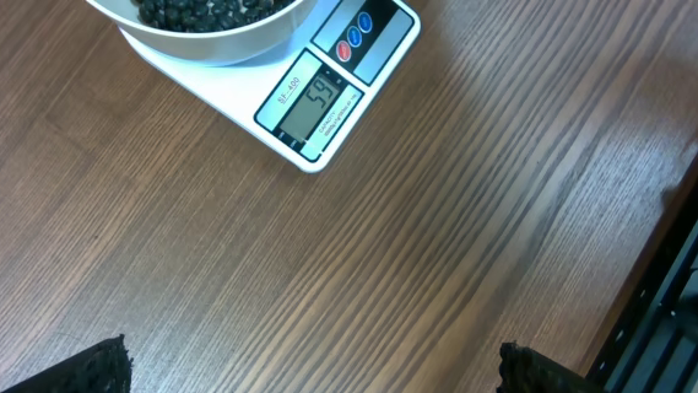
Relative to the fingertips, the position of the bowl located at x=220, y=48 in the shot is higher.
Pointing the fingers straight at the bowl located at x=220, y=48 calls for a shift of 5.7 cm to the left and 6.2 cm up.
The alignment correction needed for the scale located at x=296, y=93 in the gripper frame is 2.0 cm to the left and 2.9 cm up.
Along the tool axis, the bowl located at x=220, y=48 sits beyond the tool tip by 16.7 cm.
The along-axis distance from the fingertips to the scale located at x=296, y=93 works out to 22.6 cm.
